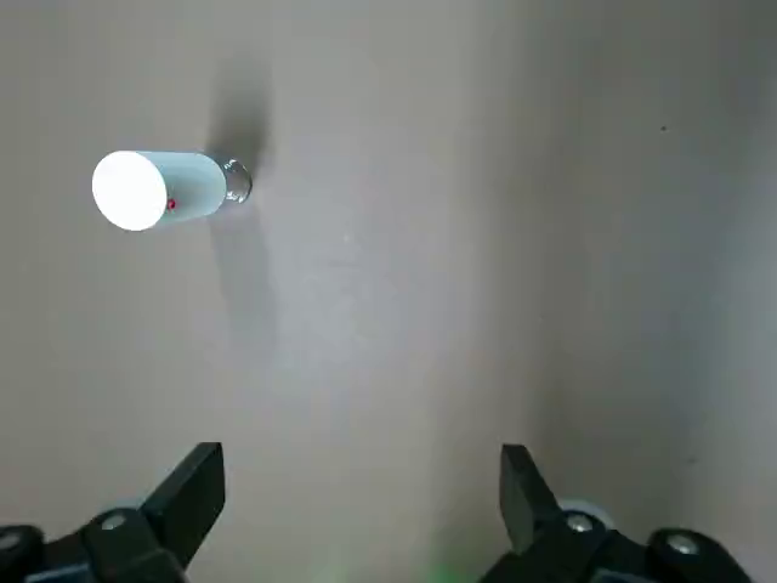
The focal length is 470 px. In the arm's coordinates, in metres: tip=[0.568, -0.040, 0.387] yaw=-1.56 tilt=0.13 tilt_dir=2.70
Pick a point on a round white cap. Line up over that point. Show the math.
Round white cap: pixel (128, 185)
Going straight down, the gripper lands at: (408, 260)
Gap right in the picture ≈ -0.203 m
Gap up in the picture ≈ 0.086 m
Picture right, in the arm's axes = (cos(yaw), sin(yaw)) = (cos(-1.56), sin(-1.56)) = (0.011, -1.000)
Picture up, in the arm's axes = (-sin(yaw), cos(yaw)) = (1.000, 0.011)
Move = gap right × picture right + gap up × picture up = -0.203 × (0.011, -1.000) + 0.086 × (1.000, 0.011) = (0.084, 0.204) m
New position = tip + move = (0.568, -0.040) + (0.084, 0.204) = (0.652, 0.164) m
Distance to move = √(0.084² + 0.204²) = 0.221 m
Lined up to begin with (within 0.02 m)? 0.221 ≥ 0.02, so no
